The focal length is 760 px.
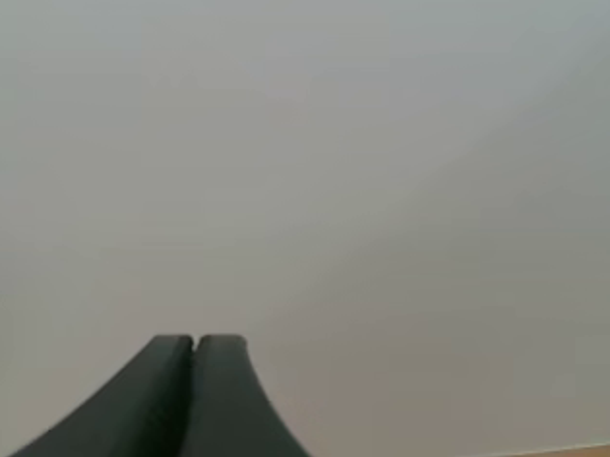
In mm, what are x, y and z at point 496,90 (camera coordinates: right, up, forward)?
(122, 89, 483)

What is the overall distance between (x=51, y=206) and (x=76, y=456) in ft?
1.357

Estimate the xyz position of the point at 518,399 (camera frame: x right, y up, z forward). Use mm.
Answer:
(151, -122, 555)

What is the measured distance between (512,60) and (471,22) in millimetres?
37

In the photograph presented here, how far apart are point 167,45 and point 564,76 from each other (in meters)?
0.253

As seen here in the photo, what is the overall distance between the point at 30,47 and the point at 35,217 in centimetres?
10.6

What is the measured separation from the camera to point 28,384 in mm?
503

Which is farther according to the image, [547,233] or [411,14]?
[547,233]

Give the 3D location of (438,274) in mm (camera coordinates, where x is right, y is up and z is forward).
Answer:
(90, -30, 518)

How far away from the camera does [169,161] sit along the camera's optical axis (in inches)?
18.46

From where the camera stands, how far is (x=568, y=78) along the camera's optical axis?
1.597 ft

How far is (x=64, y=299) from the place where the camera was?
0.488 m

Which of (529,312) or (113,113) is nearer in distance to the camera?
(113,113)

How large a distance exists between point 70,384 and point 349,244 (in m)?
0.208

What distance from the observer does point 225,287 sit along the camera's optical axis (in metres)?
0.501

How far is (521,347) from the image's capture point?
543 millimetres

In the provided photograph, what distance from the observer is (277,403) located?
53.1 centimetres

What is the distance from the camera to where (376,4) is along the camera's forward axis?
0.455 metres

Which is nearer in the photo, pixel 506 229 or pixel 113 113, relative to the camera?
pixel 113 113

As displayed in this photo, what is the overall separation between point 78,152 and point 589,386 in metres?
0.392

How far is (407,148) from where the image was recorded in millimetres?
487
